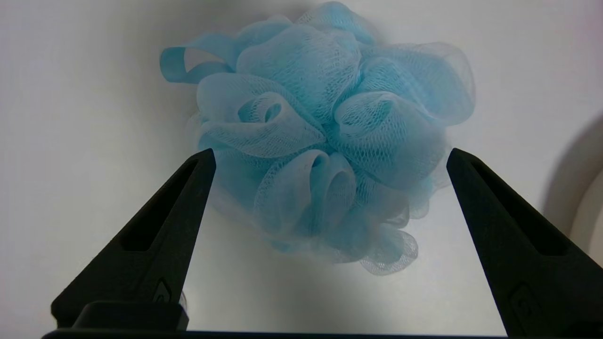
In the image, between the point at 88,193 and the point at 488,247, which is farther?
the point at 88,193

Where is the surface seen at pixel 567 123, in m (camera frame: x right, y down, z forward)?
(0.202, -0.038, 0.233)

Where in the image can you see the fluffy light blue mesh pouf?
[325, 137]

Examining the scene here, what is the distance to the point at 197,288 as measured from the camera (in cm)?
24.2

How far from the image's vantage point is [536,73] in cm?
23.4

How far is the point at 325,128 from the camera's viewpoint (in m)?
0.137

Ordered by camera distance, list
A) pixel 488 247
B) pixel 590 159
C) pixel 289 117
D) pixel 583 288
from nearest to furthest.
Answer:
pixel 583 288 < pixel 488 247 < pixel 289 117 < pixel 590 159

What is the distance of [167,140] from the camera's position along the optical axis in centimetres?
23.6

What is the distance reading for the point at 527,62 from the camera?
0.234 metres

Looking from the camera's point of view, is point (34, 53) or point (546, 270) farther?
point (34, 53)

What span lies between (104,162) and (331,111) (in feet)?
0.648

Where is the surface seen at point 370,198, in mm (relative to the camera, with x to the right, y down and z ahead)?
(30, 11, 139)

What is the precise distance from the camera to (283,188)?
0.409 feet

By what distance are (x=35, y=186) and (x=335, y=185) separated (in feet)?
0.823

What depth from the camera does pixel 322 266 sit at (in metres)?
0.240

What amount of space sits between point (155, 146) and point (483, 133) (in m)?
0.254

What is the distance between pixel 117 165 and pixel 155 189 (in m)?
0.035

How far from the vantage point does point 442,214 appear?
0.238 metres
